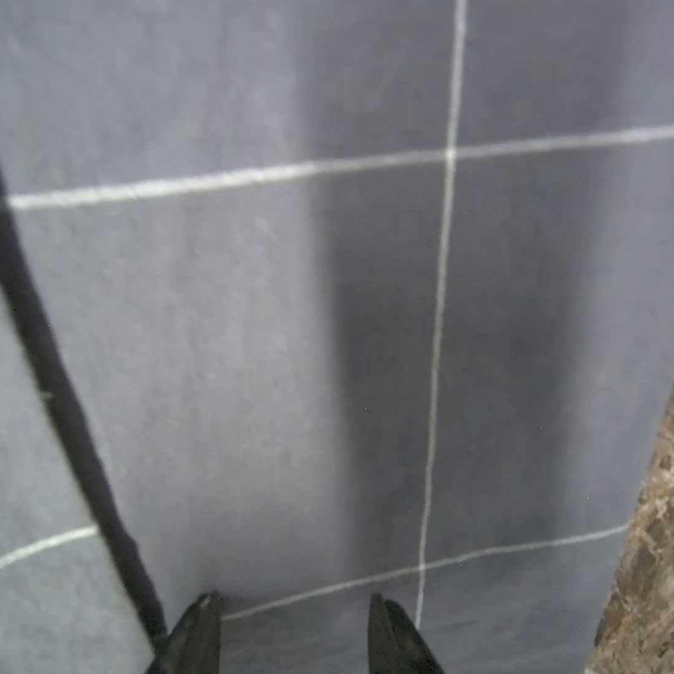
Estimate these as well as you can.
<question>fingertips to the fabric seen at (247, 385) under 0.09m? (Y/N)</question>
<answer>Y</answer>
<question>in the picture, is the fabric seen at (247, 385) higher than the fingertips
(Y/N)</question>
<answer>Y</answer>
